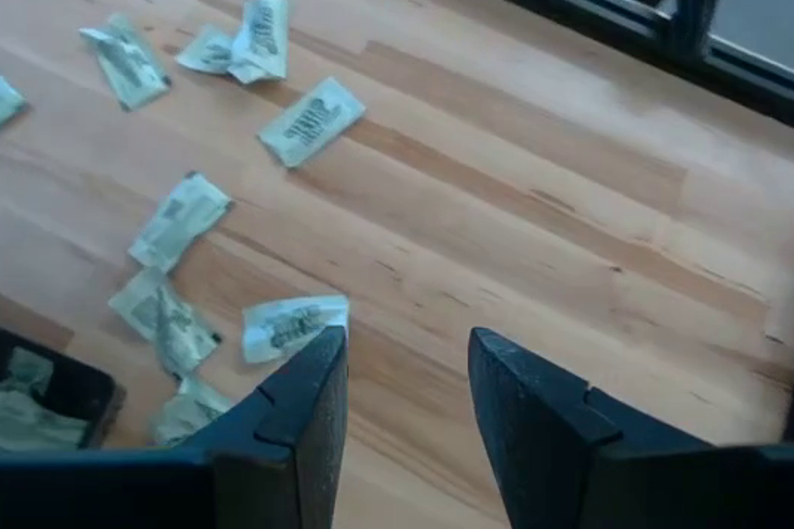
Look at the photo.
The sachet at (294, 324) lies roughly 18.1 centimetres from the fingertips.
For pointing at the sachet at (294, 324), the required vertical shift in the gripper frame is down.
